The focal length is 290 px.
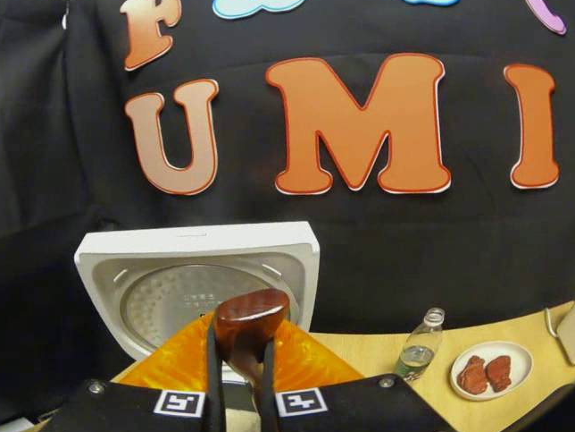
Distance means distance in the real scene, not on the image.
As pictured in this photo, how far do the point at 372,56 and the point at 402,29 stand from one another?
0.342 feet

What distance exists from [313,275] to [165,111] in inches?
23.98

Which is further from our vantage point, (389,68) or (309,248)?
(389,68)

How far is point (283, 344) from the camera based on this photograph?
0.107 meters

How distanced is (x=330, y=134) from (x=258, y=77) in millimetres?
205

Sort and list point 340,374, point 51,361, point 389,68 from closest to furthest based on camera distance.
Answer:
point 340,374 < point 389,68 < point 51,361

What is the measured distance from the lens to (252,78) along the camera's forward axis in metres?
0.528

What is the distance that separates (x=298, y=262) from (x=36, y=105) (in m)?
0.903

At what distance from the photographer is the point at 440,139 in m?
0.477

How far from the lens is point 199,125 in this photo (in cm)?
59.2

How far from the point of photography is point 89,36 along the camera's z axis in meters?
0.592

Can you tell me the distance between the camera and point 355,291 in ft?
2.019

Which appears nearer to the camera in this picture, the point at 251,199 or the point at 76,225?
the point at 251,199

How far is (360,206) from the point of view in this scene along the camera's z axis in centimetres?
55.9

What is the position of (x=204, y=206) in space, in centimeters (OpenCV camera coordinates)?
(-20.0, -2.5, 66.9)

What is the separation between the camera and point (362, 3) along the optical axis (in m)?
0.420

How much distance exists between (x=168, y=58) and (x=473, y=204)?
2.643 feet

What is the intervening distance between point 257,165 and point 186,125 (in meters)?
0.215

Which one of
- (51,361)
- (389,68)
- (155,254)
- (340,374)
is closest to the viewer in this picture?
(340,374)

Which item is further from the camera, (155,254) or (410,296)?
(410,296)

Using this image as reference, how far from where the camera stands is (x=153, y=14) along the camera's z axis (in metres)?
0.523

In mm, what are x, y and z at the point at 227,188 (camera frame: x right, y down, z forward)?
(-136, -71, 630)

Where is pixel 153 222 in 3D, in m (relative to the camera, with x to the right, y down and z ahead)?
(-0.385, 0.027, 0.755)
